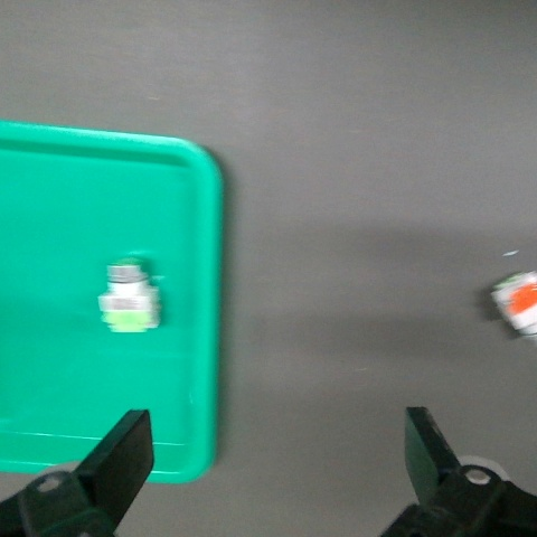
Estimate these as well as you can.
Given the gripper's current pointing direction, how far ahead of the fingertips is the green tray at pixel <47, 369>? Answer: 0.25 m
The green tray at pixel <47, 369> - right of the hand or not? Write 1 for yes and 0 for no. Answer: 0
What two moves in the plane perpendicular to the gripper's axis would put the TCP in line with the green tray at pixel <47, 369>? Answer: 0.24 m to the left; 0.05 m down
